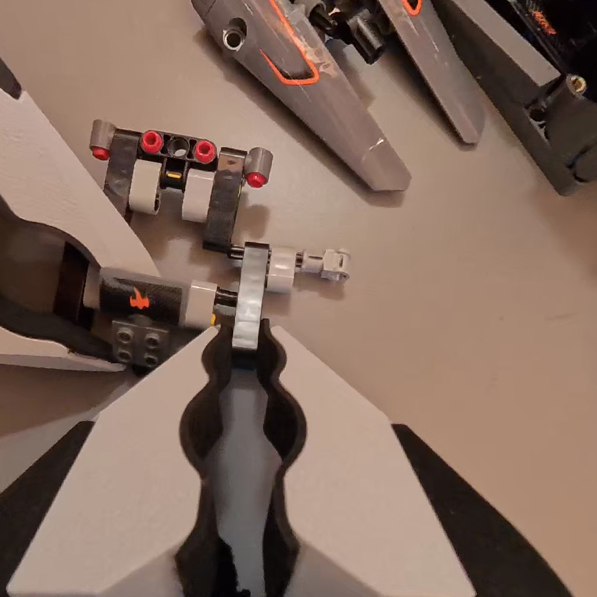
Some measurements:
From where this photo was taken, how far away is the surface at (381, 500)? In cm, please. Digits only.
7.5
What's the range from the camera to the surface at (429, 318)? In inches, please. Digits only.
6.4
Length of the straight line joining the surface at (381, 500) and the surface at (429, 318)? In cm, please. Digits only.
9.4
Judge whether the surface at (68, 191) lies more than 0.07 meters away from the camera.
Yes
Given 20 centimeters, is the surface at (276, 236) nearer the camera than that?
Yes
